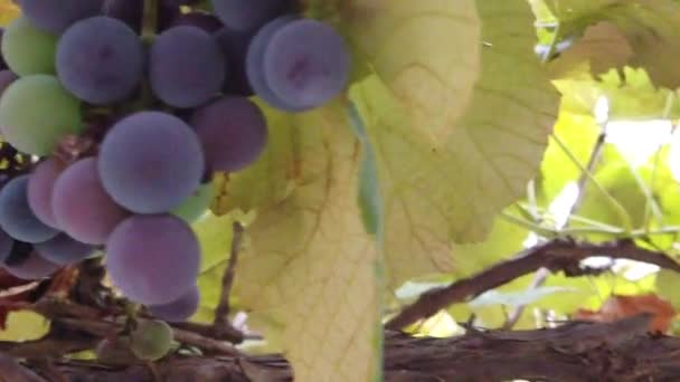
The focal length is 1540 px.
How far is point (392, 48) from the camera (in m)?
0.253
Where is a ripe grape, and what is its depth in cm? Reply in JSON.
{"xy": [150, 162], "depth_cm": 23.7}
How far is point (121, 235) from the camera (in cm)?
24.1
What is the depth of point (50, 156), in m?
0.254
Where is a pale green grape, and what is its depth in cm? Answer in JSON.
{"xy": [195, 203], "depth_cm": 25.6}
